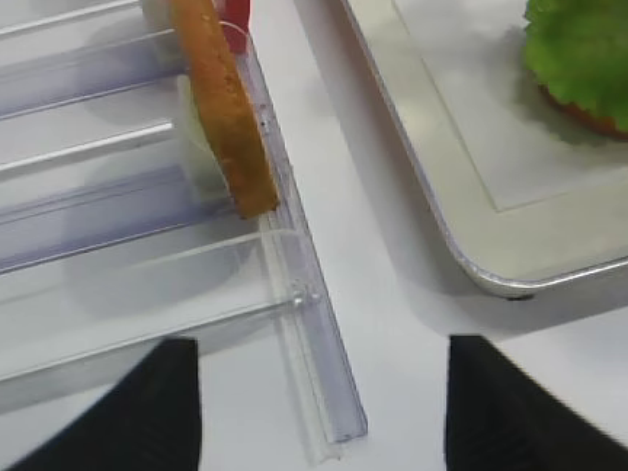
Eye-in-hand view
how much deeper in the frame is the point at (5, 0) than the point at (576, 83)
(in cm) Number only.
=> 11.3
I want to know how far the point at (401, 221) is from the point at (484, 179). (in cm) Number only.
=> 4.5
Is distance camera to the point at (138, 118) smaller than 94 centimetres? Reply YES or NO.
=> YES
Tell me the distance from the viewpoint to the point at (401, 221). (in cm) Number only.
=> 35.3
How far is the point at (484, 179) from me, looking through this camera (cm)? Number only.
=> 34.8
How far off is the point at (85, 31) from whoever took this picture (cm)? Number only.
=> 43.6
